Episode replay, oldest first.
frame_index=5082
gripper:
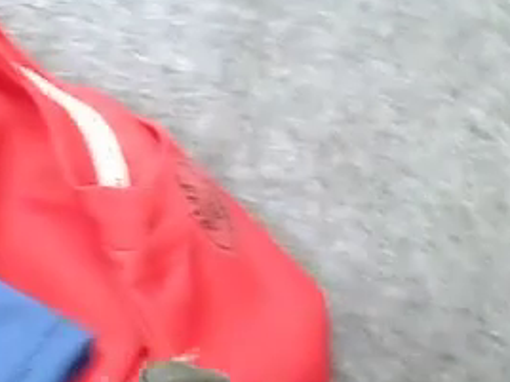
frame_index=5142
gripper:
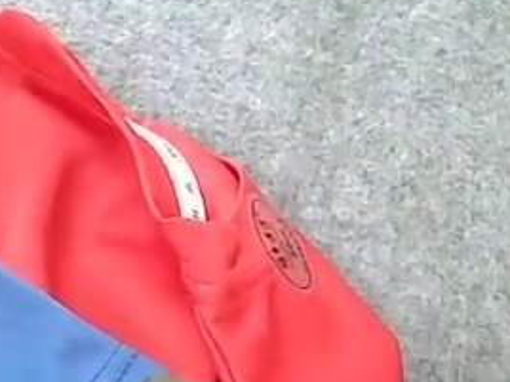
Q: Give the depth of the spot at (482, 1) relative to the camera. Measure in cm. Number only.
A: 34.2
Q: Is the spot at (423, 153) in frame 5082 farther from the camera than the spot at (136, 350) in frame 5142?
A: yes
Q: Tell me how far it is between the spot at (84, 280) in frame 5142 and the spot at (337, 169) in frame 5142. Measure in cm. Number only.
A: 9.9
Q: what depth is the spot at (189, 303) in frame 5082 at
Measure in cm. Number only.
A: 24.0
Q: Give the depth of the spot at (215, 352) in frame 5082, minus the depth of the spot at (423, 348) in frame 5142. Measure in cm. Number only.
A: -4.9
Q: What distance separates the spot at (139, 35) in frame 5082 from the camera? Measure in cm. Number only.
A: 31.8
